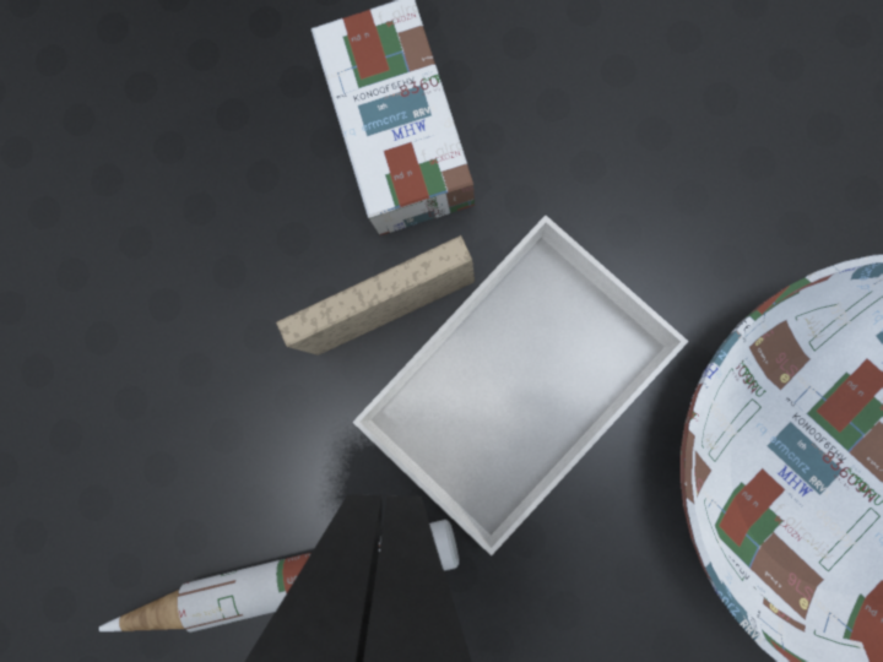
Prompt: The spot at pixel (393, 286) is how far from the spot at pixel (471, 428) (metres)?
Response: approximately 0.067 m

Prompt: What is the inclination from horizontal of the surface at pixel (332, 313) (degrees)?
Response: approximately 1 degree

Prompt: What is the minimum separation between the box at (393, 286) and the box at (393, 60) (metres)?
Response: approximately 0.019 m

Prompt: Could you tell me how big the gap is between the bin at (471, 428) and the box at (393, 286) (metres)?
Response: approximately 0.005 m

